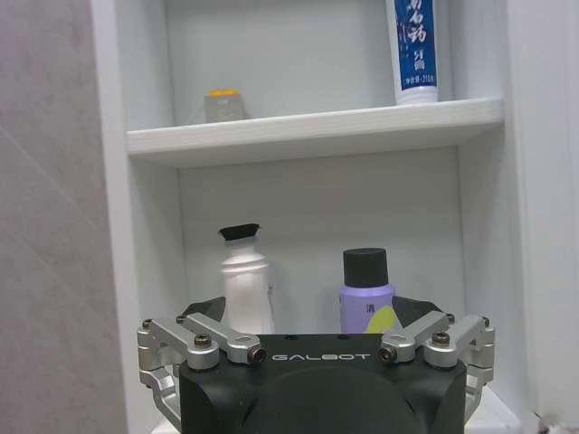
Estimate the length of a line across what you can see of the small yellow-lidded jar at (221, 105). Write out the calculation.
Real size ≈ 3.5 cm
Edge pixels: (203, 107), (243, 103)
Size in the image = sqrt((243 - 203)^2 + (107 - 103)^2) = 40 px
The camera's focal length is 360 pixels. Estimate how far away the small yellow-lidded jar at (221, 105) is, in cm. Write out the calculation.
Distance from the camera = focal length * real size / size in the image = 360 * 3.5 / 40 = 31.5 cm
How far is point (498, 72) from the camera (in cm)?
23.0
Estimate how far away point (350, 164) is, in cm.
33.5
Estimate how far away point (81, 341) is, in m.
0.361
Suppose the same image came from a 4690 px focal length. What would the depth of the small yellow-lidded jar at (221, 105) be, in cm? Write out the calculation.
Distance from the camera = focal length * real size / size in the image = 4690 * 3.5 / 40 = 410.4 cm
